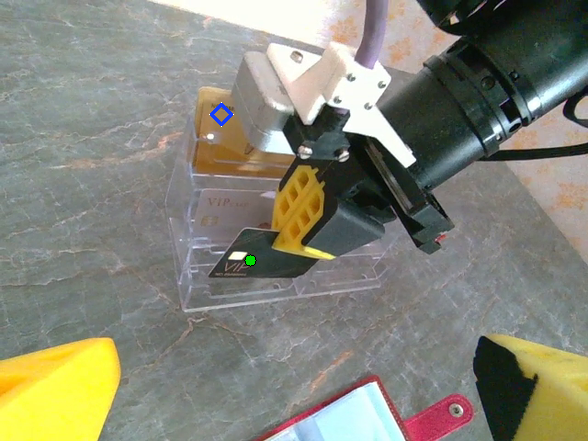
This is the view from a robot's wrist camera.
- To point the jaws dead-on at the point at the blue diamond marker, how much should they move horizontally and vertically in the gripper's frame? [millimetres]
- left by 50 mm, up by 31 mm
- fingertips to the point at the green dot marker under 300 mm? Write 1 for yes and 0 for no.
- 1
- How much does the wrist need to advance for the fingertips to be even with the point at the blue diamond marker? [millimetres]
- 183 mm
